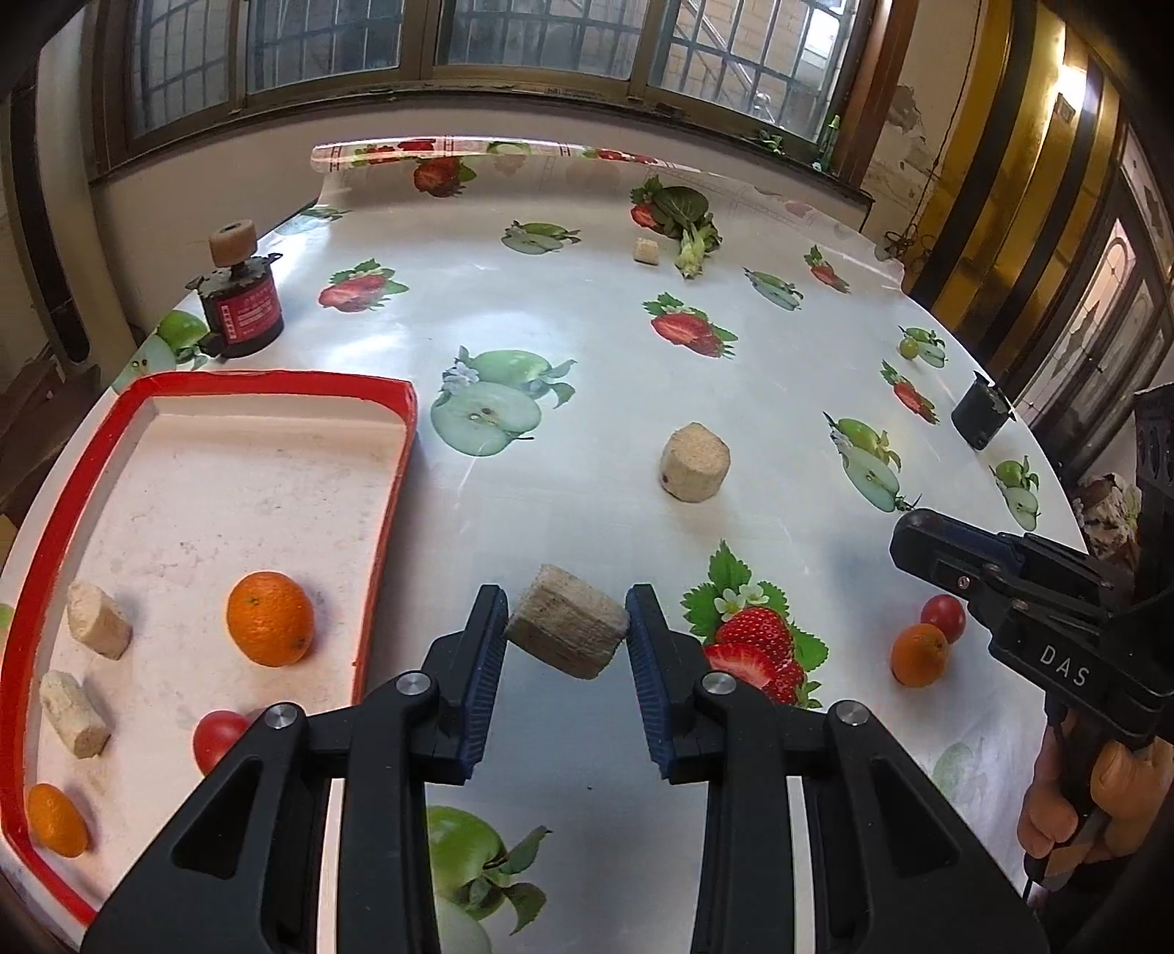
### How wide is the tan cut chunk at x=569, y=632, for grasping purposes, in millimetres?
27mm.

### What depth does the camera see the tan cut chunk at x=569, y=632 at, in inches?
4.2in.

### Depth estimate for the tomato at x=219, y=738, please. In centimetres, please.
10.0cm.

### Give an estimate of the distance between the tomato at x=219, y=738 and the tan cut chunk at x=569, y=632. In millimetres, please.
127mm.

